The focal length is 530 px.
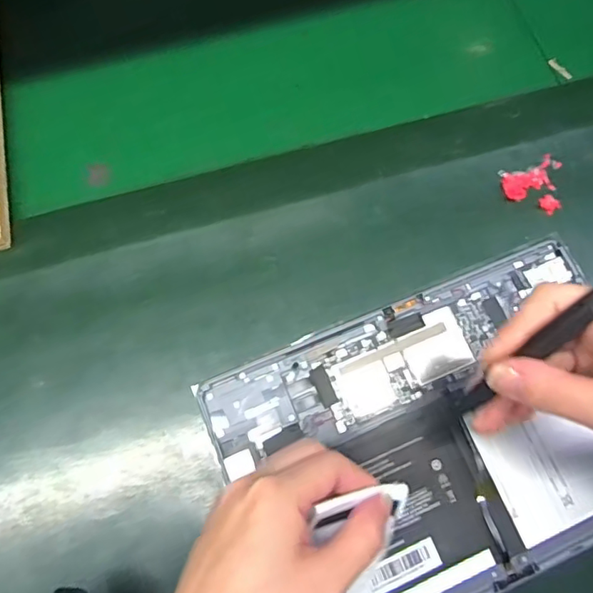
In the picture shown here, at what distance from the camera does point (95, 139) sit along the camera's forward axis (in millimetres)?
395

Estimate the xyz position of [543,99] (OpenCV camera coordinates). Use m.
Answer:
(0.193, -0.154, 0.402)

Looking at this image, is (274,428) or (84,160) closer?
(274,428)

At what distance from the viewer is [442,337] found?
0.336 m

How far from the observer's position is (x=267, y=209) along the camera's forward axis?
362mm

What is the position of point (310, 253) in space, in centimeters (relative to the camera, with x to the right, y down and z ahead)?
(0.9, -2.9, 35.4)

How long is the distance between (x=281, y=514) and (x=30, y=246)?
250mm

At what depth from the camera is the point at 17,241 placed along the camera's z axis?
363mm

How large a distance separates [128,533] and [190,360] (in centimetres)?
10.5

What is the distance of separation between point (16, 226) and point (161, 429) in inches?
6.82

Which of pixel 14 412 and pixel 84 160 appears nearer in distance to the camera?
pixel 14 412

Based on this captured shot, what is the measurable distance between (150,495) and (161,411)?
48 mm

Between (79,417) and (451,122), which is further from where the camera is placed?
(451,122)

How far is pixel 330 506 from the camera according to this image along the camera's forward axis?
0.829 feet

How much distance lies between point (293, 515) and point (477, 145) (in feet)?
0.944

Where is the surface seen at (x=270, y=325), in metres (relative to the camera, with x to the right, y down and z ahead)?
(-0.017, 0.018, 0.352)

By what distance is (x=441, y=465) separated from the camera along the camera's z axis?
1.040 ft

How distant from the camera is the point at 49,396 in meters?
0.339

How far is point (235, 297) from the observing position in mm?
353

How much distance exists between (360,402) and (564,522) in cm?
13.2

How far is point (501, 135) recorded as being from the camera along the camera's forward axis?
388 millimetres
